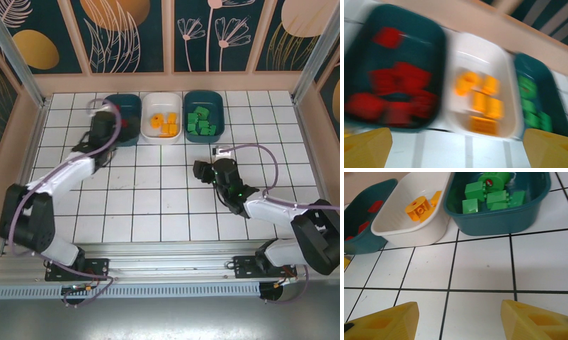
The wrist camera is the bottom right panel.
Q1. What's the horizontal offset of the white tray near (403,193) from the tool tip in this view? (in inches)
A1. Left 5.9 in

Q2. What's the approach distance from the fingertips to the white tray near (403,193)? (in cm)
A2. 35.3 cm

